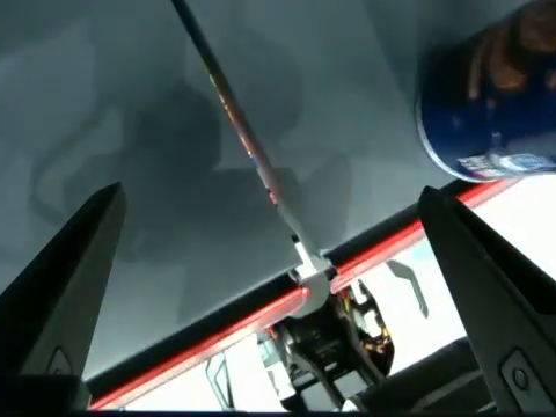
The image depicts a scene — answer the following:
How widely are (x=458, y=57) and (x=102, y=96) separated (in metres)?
0.151

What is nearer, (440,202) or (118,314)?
(440,202)

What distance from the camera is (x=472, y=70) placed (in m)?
0.156

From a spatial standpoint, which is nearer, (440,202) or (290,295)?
(440,202)

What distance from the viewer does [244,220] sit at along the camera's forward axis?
0.172m

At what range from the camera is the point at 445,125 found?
0.173m

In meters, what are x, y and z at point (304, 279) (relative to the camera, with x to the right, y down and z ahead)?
(0.011, 0.033, 0.178)

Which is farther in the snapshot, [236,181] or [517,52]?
[236,181]

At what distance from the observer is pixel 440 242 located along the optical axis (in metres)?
0.119

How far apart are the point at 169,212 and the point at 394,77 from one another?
12.2 cm

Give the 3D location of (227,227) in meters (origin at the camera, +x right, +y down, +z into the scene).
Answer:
(-0.023, 0.009, 0.171)

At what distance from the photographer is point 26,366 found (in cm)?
6.7

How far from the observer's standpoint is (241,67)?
0.171 m

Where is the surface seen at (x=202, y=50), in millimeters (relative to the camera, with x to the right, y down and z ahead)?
(-34, -70, 169)

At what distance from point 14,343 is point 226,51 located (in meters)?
0.141

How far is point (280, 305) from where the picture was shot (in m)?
0.180

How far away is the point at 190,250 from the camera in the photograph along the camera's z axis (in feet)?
0.549

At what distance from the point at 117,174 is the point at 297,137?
81 millimetres

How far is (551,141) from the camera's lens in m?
0.135

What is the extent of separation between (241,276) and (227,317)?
21 millimetres

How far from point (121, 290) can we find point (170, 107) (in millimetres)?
82
